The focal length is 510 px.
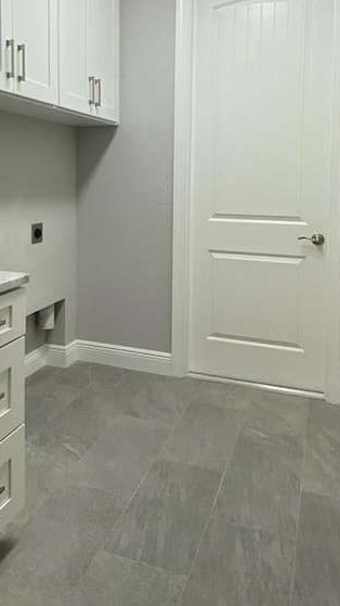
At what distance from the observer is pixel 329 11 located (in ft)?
8.18

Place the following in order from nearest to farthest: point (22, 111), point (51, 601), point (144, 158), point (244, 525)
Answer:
point (51, 601), point (244, 525), point (22, 111), point (144, 158)

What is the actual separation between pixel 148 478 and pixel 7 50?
68.2 inches

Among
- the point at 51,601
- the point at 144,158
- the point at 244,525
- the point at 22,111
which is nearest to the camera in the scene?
the point at 51,601

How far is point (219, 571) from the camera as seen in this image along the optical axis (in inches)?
67.7

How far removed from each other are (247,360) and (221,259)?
58 cm

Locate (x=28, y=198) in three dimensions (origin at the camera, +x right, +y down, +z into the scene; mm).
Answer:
(-747, -555, 2594)

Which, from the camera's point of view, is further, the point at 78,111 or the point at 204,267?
the point at 204,267

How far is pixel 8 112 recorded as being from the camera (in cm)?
230

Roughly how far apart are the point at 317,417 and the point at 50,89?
2017 millimetres

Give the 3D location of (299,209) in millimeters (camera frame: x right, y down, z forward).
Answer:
(687, -518, 2771)

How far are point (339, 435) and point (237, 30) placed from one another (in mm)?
2103

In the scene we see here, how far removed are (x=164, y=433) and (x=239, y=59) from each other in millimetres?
1968

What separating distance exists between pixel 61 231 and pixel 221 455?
4.88 feet

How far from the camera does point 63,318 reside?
123 inches

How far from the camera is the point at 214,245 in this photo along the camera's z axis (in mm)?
2968

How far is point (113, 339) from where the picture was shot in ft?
10.6

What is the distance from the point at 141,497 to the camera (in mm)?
2031

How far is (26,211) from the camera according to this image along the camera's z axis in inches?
102

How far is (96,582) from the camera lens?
1639 millimetres

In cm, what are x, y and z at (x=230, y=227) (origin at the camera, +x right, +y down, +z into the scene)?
(33, -45, 291)

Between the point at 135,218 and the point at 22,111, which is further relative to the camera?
the point at 135,218
